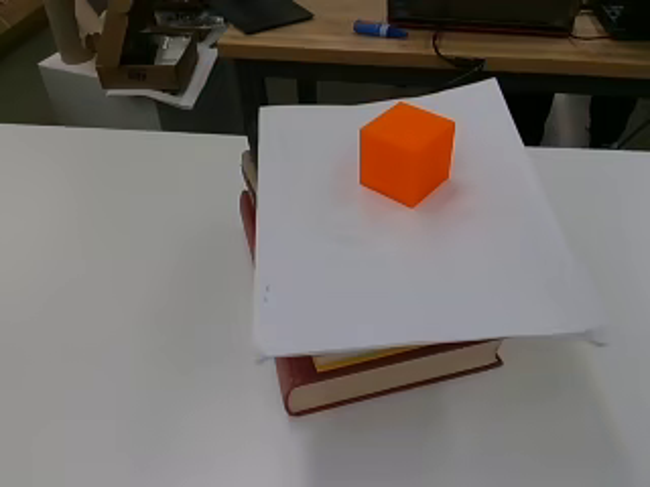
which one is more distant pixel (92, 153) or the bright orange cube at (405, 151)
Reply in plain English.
My answer is pixel (92, 153).

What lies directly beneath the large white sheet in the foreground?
The large white sheet rests on top of a stack of books.

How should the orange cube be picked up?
Grip opposite sides gently and lift straight up.

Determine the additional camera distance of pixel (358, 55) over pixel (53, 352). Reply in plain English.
Pixel (358, 55) is farther by 712 mm.

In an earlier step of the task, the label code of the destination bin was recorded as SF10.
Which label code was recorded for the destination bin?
Label code SF10.

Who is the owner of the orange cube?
The photo does not show who owns the orange cube.

